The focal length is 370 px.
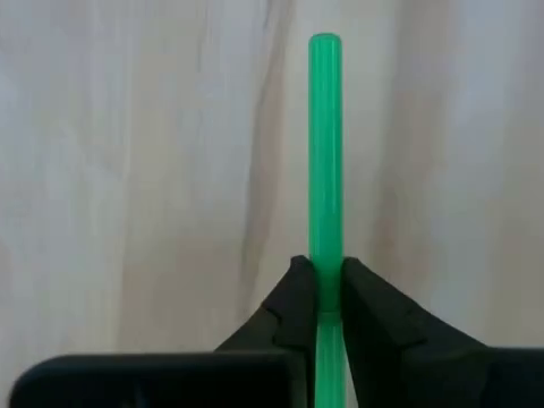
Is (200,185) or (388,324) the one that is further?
(200,185)

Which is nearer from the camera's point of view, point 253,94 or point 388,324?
point 388,324

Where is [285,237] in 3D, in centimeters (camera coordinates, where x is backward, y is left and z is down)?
(-13.3, -0.5, 1.2)

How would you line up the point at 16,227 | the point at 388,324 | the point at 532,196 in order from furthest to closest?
the point at 16,227
the point at 532,196
the point at 388,324

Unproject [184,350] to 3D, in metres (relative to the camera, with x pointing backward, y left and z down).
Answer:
(-0.142, 0.034, 0.057)

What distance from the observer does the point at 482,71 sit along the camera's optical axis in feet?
0.405

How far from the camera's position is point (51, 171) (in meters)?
0.142

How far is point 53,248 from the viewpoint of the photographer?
143 mm

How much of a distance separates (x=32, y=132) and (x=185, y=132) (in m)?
0.059

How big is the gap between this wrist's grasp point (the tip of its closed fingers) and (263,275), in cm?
3.2

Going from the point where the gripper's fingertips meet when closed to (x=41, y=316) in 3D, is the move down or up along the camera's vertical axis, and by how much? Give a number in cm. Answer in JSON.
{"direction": "down", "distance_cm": 2.3}

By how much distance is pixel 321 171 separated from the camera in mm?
95

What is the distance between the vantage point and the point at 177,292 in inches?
5.44

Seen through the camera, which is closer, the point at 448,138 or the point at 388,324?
the point at 388,324

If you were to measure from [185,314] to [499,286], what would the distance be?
0.376ft

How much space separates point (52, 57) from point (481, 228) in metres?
0.169

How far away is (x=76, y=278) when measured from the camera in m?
0.142

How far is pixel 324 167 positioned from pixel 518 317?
0.311ft

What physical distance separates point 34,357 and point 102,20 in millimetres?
131

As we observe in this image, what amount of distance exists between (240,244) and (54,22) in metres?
0.108

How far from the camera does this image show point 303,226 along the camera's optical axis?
132 millimetres

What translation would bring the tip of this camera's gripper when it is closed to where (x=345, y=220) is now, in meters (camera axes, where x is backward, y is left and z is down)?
(-0.022, -0.011, -0.014)

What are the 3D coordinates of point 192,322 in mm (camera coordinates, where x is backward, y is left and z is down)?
(-138, 30, 44)

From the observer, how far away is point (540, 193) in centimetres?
12.3

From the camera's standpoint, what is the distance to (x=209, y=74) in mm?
134

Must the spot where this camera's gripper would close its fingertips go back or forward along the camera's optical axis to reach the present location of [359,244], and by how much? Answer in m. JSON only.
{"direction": "forward", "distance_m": 0.022}

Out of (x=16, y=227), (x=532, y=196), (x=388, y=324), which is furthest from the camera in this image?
(x=16, y=227)
